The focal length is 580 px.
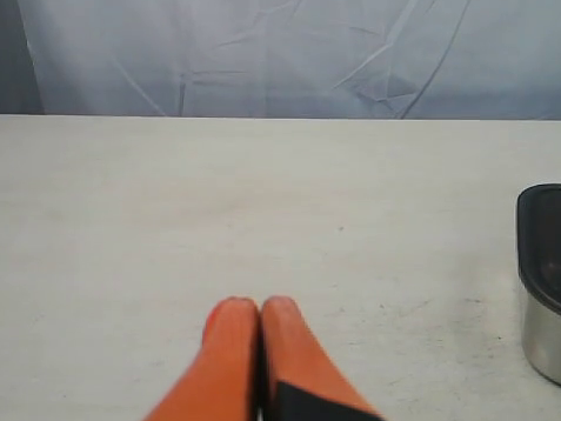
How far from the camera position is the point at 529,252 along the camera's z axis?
0.357 m

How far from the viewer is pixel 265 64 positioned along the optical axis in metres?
0.730

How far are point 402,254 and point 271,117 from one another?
1.181 ft

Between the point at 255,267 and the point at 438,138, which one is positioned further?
the point at 438,138

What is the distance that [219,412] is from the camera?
77 millimetres

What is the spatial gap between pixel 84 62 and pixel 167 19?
0.426 ft

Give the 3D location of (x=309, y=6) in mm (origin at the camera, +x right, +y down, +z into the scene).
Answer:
(35, -245, 691)

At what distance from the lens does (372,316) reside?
40.5cm

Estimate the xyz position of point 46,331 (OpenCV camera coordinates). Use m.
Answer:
(-0.155, 0.080, 0.382)

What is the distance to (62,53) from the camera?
0.735 meters

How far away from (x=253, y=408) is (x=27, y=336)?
33.4 cm

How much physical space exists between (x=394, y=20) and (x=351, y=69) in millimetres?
78

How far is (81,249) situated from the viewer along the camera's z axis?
46.0 centimetres

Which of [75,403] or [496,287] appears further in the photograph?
[496,287]

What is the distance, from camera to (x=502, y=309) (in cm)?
41.6

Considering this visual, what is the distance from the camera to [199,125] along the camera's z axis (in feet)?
2.209

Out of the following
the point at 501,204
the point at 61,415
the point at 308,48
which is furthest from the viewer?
the point at 308,48

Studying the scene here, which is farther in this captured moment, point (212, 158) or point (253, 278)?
point (212, 158)

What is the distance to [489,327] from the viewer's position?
400mm

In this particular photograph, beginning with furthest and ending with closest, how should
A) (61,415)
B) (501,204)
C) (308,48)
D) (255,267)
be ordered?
(308,48) → (501,204) → (255,267) → (61,415)

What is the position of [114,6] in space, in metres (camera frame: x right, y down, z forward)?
(-0.204, -0.252, 0.700)

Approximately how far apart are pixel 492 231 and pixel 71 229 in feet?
1.163

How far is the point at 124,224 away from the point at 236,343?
41.7cm
